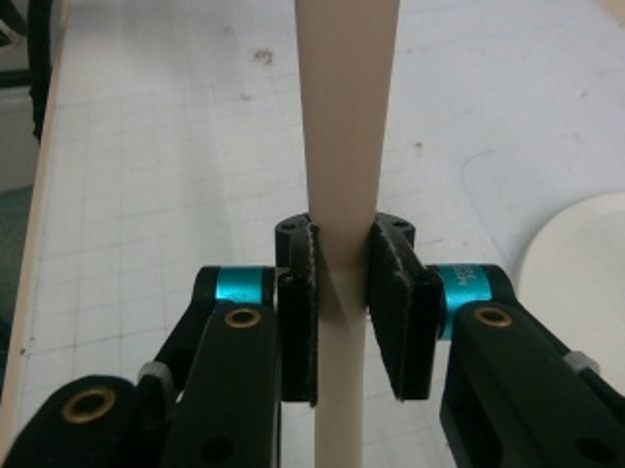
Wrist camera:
the spot at pixel (92, 353) depth (from camera): 21.4cm
the spot at pixel (477, 377) depth (from camera): 6.3cm
the spot at pixel (358, 164) depth (from camera): 8.3cm
the spot at pixel (350, 195) depth (from camera): 8.8cm
